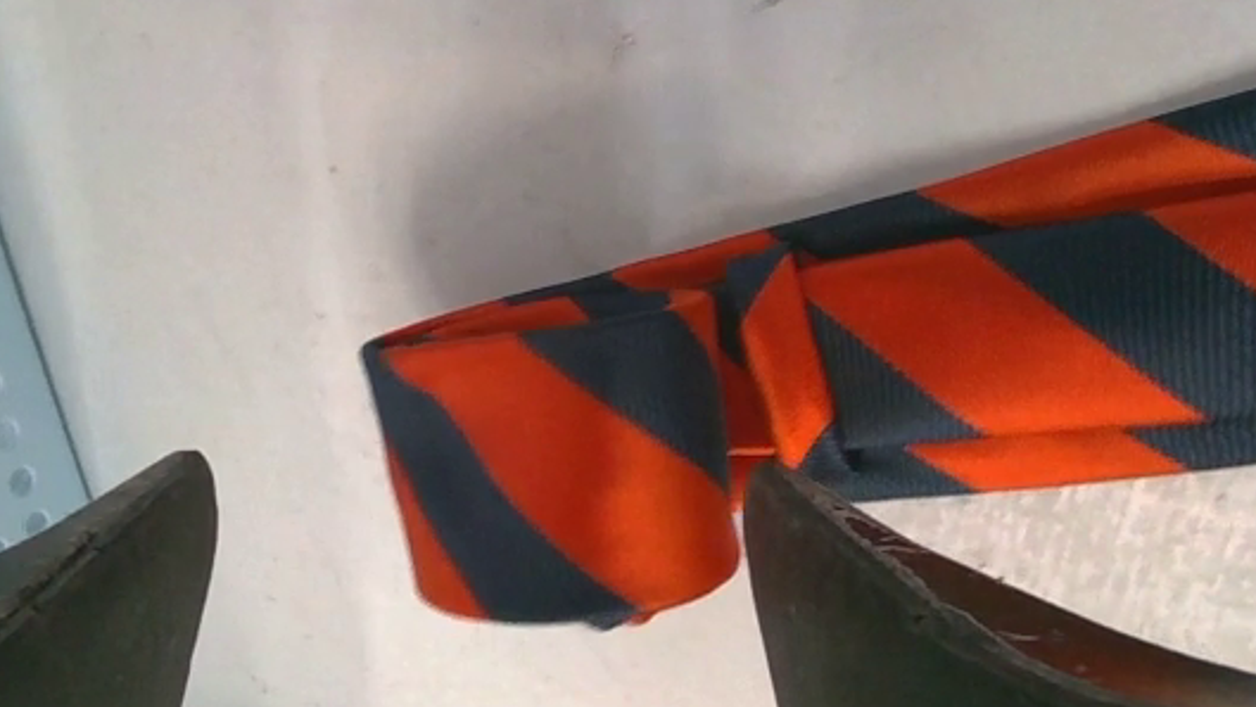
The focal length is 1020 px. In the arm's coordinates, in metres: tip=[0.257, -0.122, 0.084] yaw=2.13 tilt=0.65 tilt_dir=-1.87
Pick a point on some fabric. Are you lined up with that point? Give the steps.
Fabric: at (1174, 297)
Going straight down, the gripper lands at: (533, 427)
Error right in the picture ~ 0.089 m
Error up in the picture ~ 0.024 m
Picture right, in the arm's axes = (cos(yaw), sin(yaw)) = (cos(2.13), sin(2.13)) = (-0.531, 0.848)
Picture up, in the arm's axes = (-sin(yaw), cos(yaw)) = (-0.848, -0.531)
Move = error right * picture right + error up * picture up = 0.089 * (-0.531, 0.848) + 0.024 * (-0.848, -0.531) = (-0.068, 0.063) m
Target = tip + move = (0.257, -0.122) + (-0.068, 0.063) = (0.189, -0.059) m
Distance to move = sqrt((-0.068)**2 + 0.063**2) = 0.093 m
Lined up (within 0.02 m)? 0.093 >= 0.02, so no
